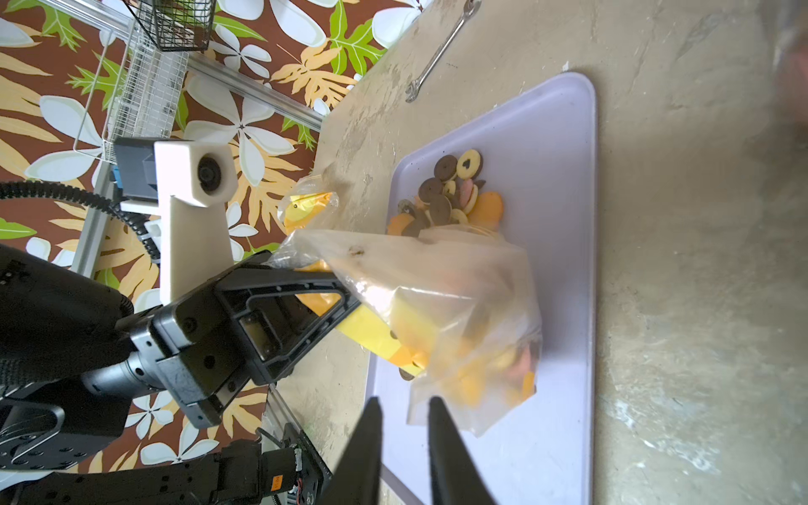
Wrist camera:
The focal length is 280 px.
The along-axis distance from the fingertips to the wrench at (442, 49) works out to 16.2 inches.
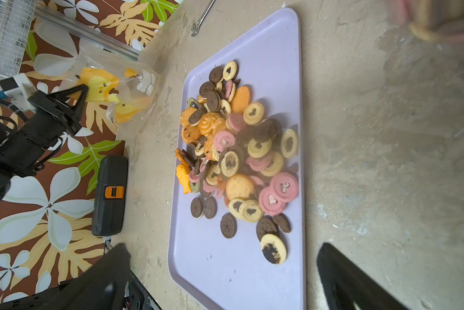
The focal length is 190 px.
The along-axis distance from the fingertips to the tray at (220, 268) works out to 4.4 inches.
